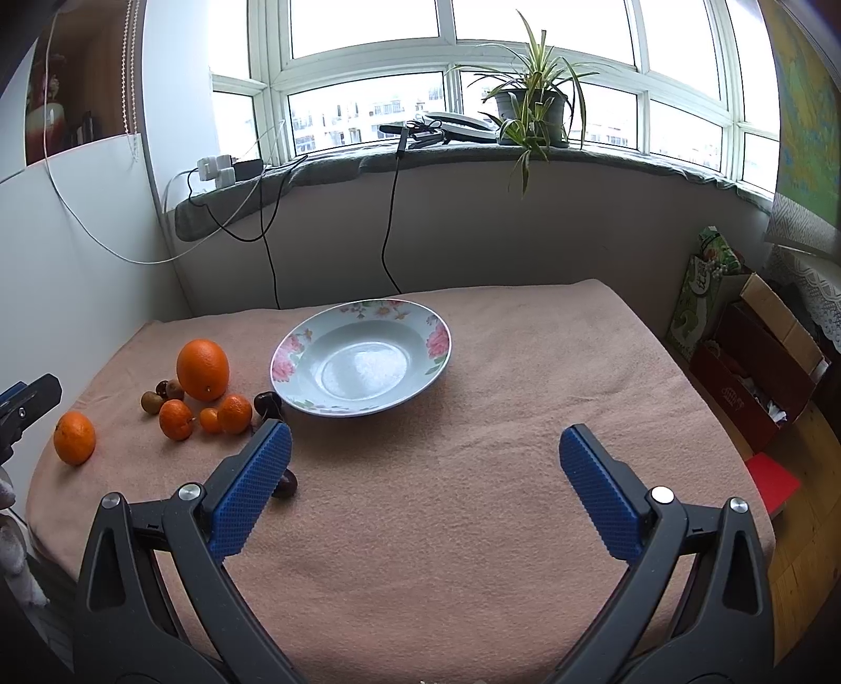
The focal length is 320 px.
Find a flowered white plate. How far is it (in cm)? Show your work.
Location: (360, 357)
Opposite edges: (271, 378), (450, 338)
Apparent size = √((450 − 271)² + (378 − 338)²) = 183 px
Physical size ≈ 17.5 cm
Distance from the camera = focal length × physical size ÷ apparent size = 320 × 17.5 ÷ 183 = 30.6 cm
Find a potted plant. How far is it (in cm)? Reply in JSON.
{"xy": [524, 108], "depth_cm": 35.8}
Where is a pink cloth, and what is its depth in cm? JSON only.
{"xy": [436, 547], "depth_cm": 17.0}
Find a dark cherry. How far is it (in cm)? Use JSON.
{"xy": [287, 485], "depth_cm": 20.1}
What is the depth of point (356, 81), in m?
0.974
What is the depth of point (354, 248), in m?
0.545
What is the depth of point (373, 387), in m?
0.299
